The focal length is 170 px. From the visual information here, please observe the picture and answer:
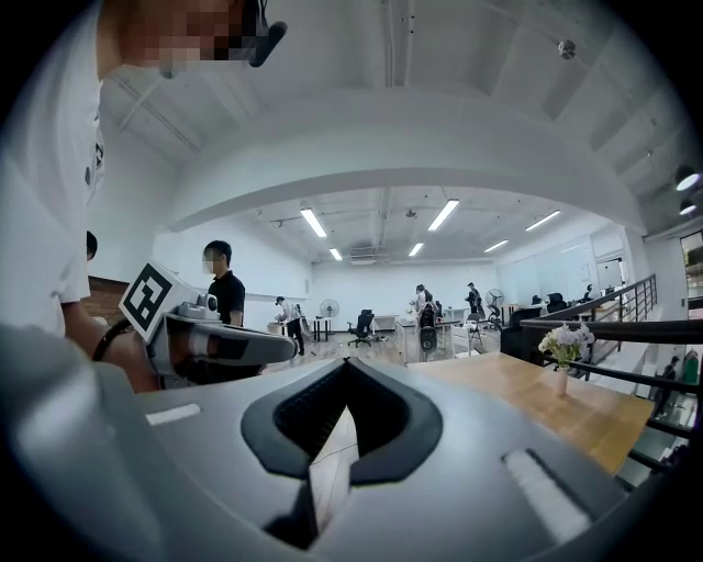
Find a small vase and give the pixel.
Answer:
(560, 381)

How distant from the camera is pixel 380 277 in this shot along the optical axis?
5618 mm

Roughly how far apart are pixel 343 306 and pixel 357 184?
4734 millimetres

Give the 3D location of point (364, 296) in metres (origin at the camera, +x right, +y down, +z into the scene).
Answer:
(0.458, 0.642, 5.603)

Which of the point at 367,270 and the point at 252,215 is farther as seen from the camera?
the point at 367,270

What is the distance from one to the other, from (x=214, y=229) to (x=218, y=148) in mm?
1434

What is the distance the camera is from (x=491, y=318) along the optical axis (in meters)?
1.78

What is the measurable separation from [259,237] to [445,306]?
19.853ft

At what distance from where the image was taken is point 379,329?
5603mm

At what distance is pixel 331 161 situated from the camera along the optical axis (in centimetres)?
111.7

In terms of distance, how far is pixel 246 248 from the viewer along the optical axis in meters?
3.13

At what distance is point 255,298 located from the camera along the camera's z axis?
341.3cm

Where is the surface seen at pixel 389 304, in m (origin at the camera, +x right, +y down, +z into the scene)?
(1.305, 0.896, 5.475)

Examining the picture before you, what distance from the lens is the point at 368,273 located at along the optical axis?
18.644 feet

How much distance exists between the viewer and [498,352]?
101.6 cm

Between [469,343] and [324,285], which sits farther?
[324,285]

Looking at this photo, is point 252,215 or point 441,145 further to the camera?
point 252,215

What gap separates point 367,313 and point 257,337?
4507 mm
